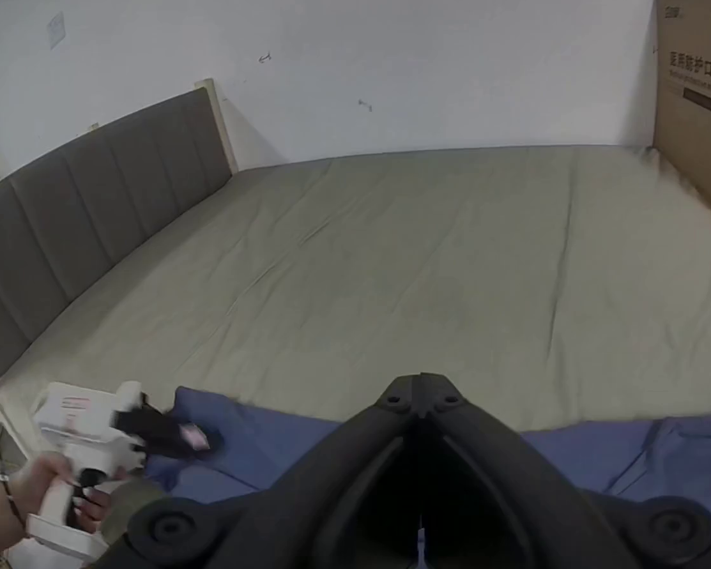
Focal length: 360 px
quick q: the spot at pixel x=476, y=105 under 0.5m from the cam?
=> no
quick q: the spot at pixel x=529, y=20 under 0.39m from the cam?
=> no
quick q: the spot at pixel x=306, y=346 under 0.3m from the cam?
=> no
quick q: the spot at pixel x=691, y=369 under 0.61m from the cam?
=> yes
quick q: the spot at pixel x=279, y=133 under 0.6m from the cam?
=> no
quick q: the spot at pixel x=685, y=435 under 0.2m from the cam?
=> no
